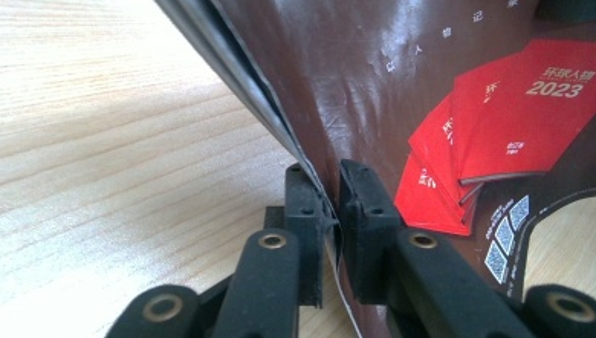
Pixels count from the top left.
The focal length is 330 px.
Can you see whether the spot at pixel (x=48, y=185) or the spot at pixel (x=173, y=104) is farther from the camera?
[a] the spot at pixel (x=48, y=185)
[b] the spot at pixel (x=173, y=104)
b
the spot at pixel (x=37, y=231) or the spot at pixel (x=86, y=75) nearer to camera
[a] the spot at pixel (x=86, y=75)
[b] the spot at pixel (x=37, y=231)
b
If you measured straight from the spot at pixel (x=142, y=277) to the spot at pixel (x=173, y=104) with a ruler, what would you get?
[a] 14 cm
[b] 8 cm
b
